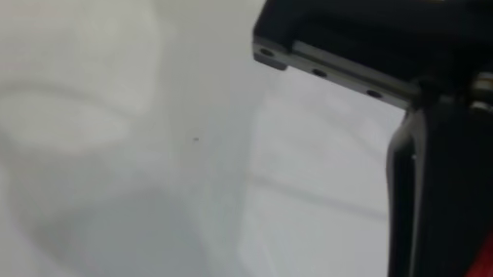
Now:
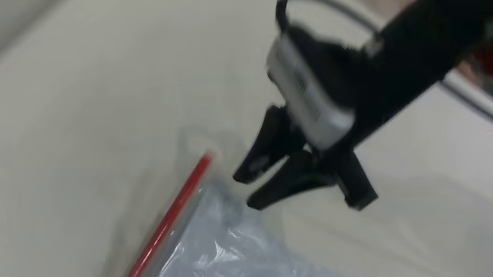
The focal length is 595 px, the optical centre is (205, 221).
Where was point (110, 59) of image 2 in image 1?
out of view
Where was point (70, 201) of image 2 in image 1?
out of view
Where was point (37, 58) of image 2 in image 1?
out of view
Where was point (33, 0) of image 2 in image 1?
out of view
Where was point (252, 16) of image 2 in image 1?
out of view
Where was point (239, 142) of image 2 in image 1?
out of view
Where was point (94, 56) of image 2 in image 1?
out of view
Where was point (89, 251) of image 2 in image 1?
out of view
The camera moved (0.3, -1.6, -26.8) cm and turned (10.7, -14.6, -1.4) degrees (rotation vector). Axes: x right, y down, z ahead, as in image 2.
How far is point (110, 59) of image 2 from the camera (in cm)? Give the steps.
Match in image 1: out of view, so can't triangulate
Depth by eye ≈ 58.2 cm
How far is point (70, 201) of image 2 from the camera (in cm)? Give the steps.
Match in image 1: out of view, so can't triangulate
Depth by eye ≈ 51.1 cm
